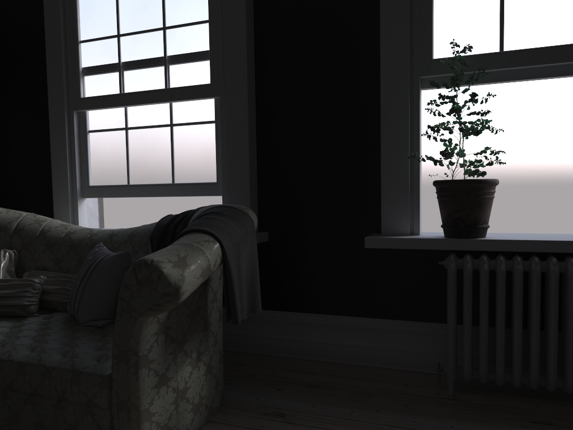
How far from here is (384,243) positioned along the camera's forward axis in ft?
10.00

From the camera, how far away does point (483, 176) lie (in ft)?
9.20

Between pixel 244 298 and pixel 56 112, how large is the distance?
2.73 metres

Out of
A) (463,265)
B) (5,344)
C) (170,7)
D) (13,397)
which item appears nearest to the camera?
(13,397)

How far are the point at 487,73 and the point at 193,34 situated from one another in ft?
6.86

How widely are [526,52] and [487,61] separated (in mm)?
214

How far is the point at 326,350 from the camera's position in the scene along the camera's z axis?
3501mm

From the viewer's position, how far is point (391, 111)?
3133 millimetres

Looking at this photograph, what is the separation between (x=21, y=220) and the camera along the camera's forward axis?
145 inches

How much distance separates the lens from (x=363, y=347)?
3413 mm

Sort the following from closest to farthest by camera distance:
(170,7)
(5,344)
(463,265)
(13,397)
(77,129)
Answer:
(13,397), (5,344), (463,265), (170,7), (77,129)

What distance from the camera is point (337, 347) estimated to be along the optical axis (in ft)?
11.4

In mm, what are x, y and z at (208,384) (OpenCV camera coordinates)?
(-407, 840, 2606)

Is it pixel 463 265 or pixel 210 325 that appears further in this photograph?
pixel 463 265

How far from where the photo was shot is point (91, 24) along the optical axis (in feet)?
13.1

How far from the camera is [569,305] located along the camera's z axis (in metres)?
2.63

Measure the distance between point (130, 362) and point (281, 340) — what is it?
1691mm

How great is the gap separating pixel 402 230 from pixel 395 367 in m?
0.93

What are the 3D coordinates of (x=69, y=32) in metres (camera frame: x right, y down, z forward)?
(-1.78, -1.57, 4.05)

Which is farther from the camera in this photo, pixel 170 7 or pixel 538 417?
pixel 170 7

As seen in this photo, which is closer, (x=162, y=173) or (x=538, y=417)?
(x=538, y=417)

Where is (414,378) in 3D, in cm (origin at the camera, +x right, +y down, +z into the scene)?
(82, 98, 317)

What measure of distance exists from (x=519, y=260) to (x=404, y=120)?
1075 mm
